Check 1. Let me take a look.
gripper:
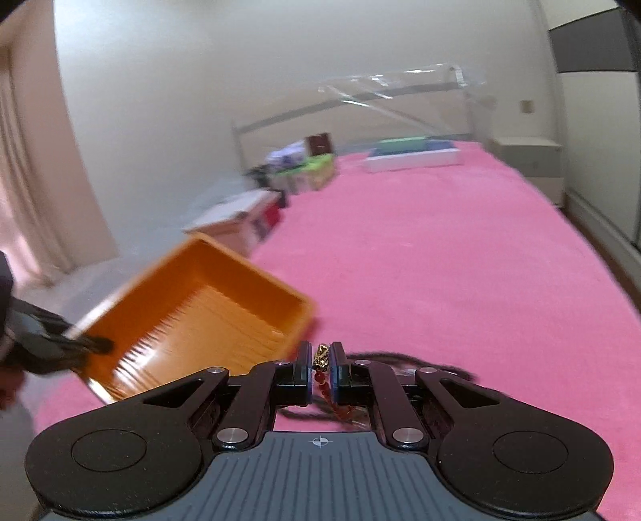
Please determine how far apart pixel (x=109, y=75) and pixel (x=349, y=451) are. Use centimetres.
Around 169.1 cm
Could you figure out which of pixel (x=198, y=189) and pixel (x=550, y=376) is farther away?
Pixel (x=198, y=189)
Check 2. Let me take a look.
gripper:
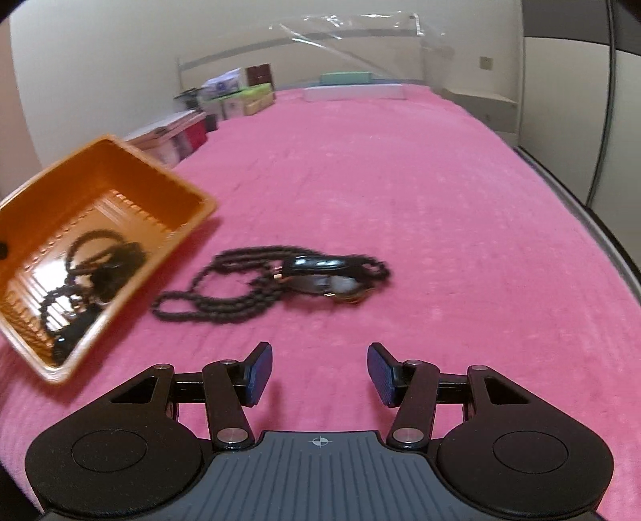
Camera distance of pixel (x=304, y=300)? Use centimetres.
Around 23.4 cm
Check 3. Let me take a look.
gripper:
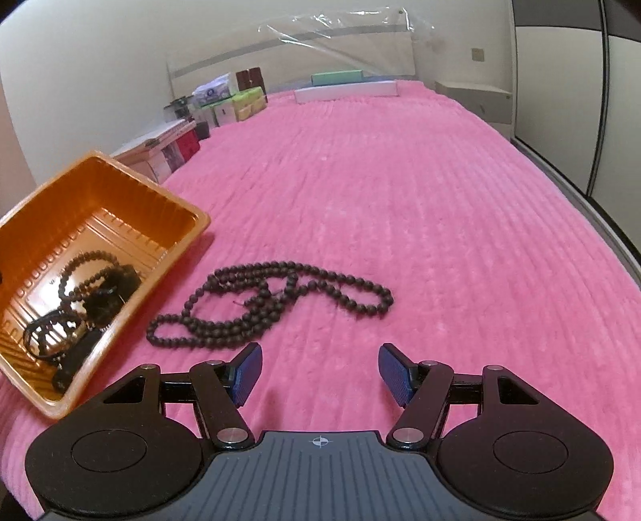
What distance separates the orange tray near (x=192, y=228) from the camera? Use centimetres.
Around 32.5 cm
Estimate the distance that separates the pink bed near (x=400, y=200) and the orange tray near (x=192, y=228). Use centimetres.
Around 24.6 cm
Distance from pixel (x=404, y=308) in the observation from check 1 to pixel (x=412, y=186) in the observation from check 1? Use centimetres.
Around 55.0 cm
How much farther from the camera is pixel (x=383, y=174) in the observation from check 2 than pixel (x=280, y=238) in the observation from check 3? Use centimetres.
8.8 cm
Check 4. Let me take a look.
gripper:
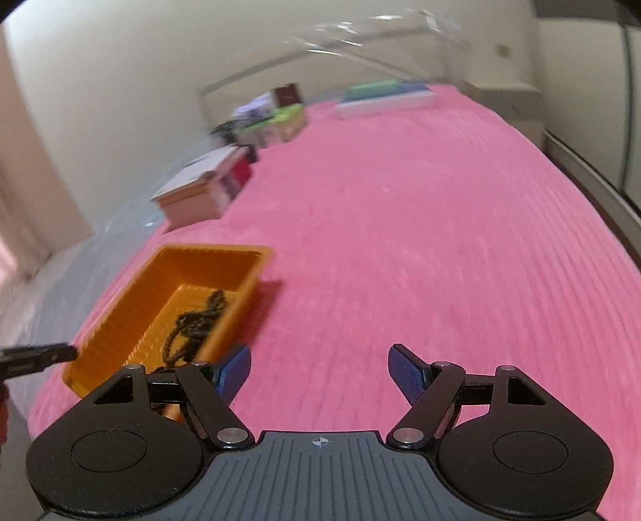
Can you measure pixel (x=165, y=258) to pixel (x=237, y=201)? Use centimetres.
Around 27.0 cm
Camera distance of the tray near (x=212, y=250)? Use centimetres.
Around 36.5 cm
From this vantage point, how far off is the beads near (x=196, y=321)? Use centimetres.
Around 34.0 cm
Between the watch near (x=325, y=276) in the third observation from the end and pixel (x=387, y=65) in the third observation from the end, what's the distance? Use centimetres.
Around 178.5 cm
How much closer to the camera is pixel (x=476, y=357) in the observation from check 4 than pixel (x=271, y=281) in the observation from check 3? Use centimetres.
4.7 cm
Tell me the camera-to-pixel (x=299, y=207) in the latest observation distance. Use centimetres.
Around 51.5 cm
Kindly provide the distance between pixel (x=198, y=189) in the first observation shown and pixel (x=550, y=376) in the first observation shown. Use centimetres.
Around 179.2 cm
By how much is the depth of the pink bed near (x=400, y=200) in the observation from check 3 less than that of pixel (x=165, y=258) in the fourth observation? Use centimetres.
7.5 cm
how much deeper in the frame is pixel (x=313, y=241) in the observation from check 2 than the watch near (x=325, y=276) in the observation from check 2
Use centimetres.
Around 6.7 cm
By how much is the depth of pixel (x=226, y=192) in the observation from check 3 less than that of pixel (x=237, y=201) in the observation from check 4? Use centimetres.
20.1 cm
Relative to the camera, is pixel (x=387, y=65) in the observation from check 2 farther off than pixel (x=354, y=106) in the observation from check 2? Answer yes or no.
Yes
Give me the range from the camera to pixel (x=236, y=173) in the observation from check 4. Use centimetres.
Around 67.1 cm
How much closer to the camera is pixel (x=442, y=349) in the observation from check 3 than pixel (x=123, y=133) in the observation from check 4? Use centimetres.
92.7 cm
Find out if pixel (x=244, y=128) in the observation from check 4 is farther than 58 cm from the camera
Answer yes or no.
Yes
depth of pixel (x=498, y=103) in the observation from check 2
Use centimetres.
Around 126.8 cm
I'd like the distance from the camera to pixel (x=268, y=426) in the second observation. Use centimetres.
Around 15.8 cm
